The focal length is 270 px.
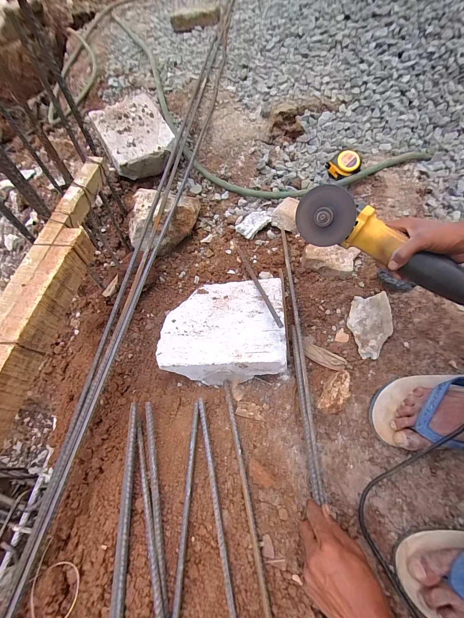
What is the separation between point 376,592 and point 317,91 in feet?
3.764

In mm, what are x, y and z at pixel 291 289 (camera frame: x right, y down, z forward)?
(144, -47, 655)

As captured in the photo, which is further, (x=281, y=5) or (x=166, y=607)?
(x=281, y=5)

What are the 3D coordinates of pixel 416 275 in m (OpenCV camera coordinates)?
(0.283, -0.051, 0.418)

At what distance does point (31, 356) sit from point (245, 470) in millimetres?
380

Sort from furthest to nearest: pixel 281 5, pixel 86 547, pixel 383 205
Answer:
pixel 281 5, pixel 383 205, pixel 86 547

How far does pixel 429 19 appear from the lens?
0.810m

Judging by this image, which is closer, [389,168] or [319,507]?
[319,507]

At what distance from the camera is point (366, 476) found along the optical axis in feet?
1.498

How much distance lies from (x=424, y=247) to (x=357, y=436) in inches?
13.30

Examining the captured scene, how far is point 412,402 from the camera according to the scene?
464mm

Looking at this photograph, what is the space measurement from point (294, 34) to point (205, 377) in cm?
123.8

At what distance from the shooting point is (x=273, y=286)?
1.870 feet

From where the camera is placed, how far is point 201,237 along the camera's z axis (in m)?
0.762

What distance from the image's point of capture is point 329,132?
0.829 m

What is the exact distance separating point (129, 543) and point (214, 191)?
0.801 meters

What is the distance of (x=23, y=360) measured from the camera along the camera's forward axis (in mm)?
394

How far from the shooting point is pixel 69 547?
15.66 inches

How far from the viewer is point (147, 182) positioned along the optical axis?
804mm

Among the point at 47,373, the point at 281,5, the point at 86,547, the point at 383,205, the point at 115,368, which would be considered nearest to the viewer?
the point at 86,547

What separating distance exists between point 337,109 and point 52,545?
3.976 ft

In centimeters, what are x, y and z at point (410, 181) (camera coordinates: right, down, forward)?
(49.3, -35.4, 75.4)
